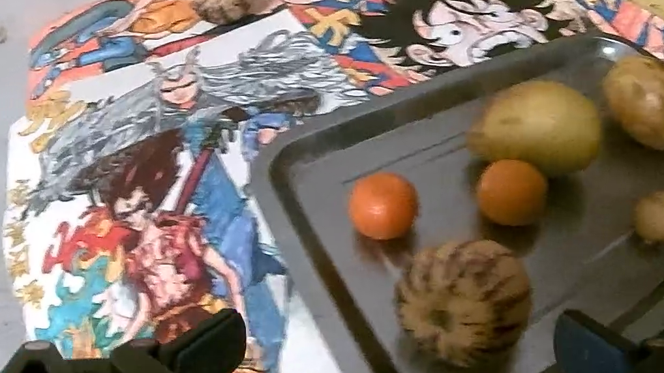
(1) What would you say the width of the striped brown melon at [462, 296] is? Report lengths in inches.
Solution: My estimate is 2.1 in.
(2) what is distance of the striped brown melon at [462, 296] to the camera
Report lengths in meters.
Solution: Roughly 0.169 m from the viewpoint.
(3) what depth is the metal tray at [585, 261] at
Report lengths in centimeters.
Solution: 23.5 cm or so.
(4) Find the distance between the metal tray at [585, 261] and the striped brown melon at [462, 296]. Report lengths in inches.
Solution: Straight line: 3.9 in.
